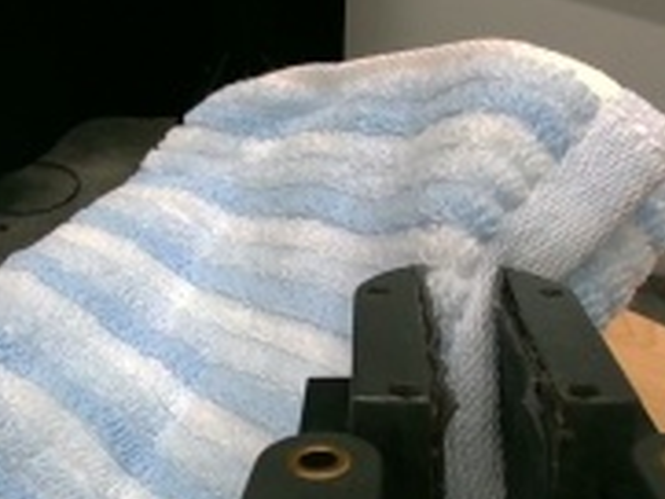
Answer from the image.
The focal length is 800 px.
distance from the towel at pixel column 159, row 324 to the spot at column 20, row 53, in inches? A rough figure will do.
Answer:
59in.
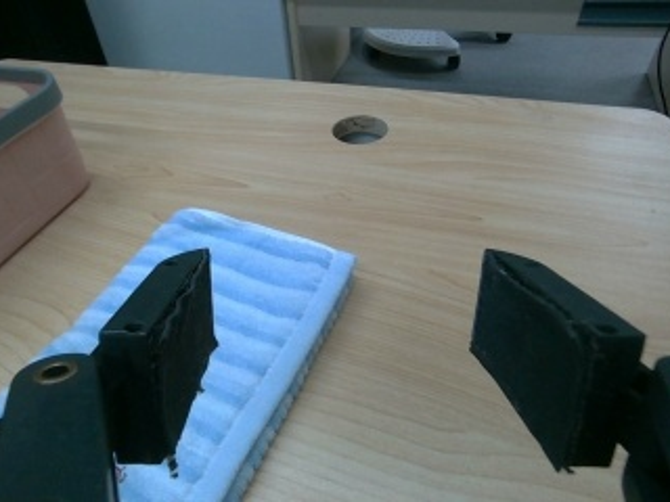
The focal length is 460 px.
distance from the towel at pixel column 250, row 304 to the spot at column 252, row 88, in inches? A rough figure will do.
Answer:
12in.
